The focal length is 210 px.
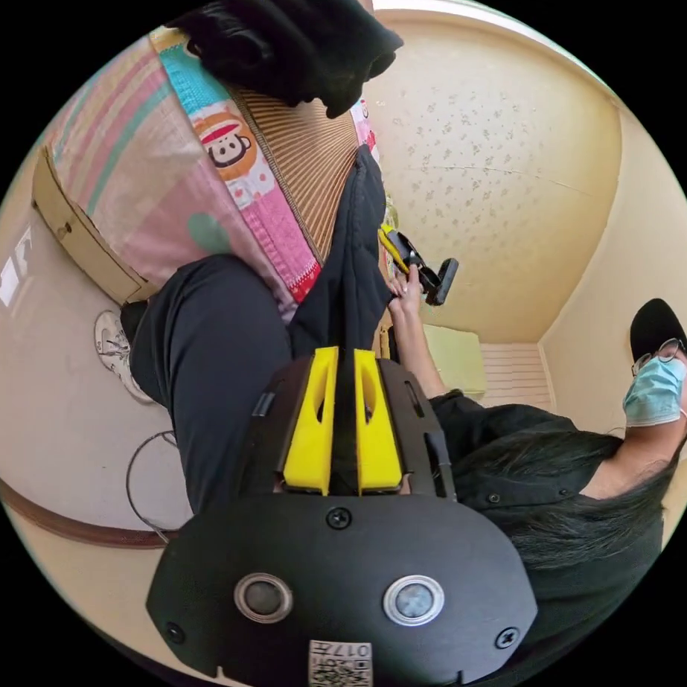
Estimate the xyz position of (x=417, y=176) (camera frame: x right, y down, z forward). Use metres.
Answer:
(0.533, -1.251, 1.218)

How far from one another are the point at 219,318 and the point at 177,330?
0.164 feet

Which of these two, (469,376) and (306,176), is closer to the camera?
(306,176)

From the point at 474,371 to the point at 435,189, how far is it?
1950mm

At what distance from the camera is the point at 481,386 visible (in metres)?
2.074

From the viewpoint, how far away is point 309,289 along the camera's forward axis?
0.927 feet

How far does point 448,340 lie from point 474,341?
36.2 centimetres

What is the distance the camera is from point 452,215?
55.57 inches

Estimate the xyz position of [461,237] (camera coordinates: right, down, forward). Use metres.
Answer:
(1.032, -0.952, 1.546)

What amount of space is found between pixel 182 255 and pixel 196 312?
97 mm

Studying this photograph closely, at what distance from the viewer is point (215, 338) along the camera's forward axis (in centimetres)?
17.1

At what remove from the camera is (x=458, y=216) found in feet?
4.600

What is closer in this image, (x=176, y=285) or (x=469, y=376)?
(x=176, y=285)

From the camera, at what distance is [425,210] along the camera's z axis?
1.438 m

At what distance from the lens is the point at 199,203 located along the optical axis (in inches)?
6.00

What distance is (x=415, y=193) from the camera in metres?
1.336

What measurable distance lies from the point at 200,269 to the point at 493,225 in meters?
2.062

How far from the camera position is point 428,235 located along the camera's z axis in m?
1.627

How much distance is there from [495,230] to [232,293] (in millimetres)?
2076

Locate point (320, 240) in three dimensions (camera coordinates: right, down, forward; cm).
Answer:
(-3.4, -14.8, 28.3)
